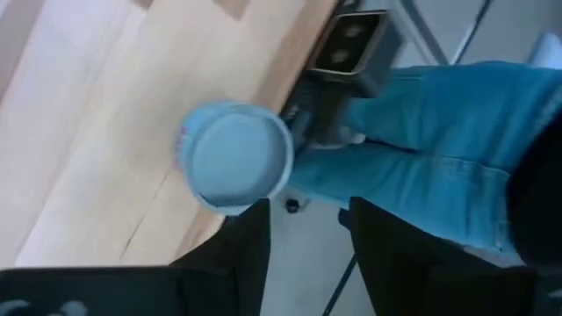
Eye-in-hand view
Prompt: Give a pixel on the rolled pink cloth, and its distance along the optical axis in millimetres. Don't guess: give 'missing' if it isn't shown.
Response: missing

Prompt: Estimate depth: the blue-lidded can. Use millimetres. Don't guess: give 'missing' if it isn't shown.
Response: 161 millimetres.

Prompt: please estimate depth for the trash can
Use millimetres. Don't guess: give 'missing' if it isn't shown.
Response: missing

